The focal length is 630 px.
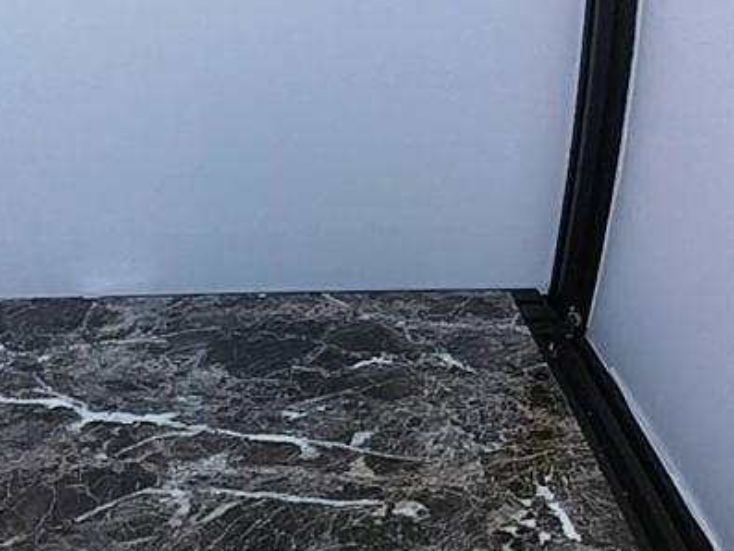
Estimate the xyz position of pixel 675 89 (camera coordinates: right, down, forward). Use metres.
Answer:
(0.197, -0.121, 0.363)

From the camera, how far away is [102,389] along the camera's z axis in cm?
35.7

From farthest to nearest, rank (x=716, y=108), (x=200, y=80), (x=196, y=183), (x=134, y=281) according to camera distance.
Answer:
1. (x=134, y=281)
2. (x=196, y=183)
3. (x=200, y=80)
4. (x=716, y=108)

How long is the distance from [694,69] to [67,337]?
44.6cm

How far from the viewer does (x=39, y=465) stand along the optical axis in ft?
0.964

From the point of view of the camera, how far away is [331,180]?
0.475 m

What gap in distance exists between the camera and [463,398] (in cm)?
36.1

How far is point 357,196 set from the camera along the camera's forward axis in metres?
0.482

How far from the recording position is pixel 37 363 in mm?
378

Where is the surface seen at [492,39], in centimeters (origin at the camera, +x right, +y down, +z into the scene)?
(9.2, -17.2, 43.7)

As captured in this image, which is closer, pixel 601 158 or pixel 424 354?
pixel 424 354

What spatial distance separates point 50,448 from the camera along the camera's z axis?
30.7cm

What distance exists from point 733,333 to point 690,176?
103 mm

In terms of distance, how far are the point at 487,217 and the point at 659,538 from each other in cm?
29.0

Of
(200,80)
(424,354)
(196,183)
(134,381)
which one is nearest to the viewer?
(134,381)

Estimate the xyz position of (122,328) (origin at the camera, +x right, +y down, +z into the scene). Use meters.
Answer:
(-0.171, 0.036, 0.420)

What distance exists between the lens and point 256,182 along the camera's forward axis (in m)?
0.470

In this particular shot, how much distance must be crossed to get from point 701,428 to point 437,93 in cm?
29.2

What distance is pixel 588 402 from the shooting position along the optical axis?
380mm

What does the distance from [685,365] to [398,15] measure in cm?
30.3

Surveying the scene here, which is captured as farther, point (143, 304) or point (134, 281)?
point (134, 281)

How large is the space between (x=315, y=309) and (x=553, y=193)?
0.212m

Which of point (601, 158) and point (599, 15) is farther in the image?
point (601, 158)
